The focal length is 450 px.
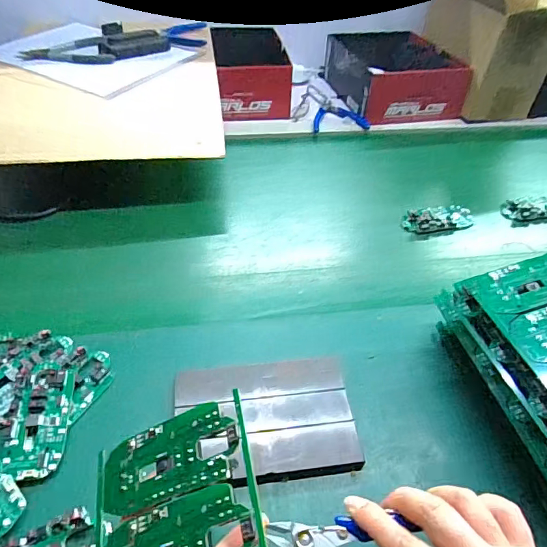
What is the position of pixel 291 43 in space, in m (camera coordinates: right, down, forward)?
(0.036, -0.455, 0.899)

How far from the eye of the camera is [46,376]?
39.4cm

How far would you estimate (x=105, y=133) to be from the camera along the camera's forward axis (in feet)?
1.93

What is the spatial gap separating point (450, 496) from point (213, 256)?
0.36m

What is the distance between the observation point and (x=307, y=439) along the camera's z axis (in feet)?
1.21

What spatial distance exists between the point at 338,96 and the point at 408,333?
550mm

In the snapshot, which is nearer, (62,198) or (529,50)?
(62,198)

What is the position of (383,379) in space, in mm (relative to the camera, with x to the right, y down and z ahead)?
(103, 99, 423)

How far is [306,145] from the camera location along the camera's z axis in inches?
29.26

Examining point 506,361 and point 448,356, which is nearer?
point 506,361

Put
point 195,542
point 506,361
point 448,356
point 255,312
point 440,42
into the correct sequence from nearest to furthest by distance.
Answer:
point 195,542
point 506,361
point 448,356
point 255,312
point 440,42

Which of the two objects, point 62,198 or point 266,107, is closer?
point 62,198

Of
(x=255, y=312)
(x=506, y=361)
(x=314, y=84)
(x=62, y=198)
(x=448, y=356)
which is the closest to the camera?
(x=506, y=361)

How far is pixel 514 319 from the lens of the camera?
0.36 meters

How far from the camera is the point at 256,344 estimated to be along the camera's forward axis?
1.450ft

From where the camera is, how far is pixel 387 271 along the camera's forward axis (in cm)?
52.8

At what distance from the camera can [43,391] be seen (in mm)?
382

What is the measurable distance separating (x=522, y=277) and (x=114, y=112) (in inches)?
20.77

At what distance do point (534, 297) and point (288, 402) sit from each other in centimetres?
21.9

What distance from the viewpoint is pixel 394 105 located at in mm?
750

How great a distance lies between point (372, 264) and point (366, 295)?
56 mm

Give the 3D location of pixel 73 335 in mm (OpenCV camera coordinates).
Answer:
(-193, 60, 438)

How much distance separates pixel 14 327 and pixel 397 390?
0.37 metres
